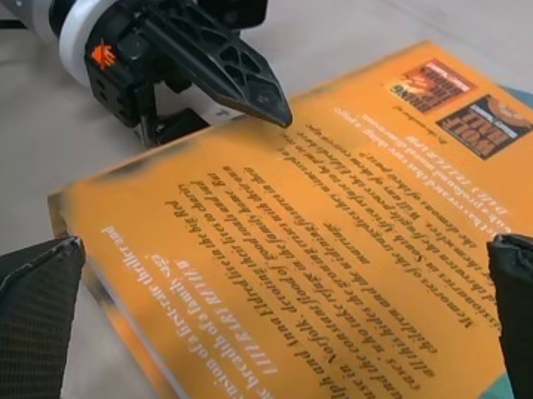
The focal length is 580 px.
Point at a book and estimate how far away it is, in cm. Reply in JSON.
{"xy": [291, 279], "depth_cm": 22.6}
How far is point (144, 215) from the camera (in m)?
0.24
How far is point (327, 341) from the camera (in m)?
0.21
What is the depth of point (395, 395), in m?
0.20
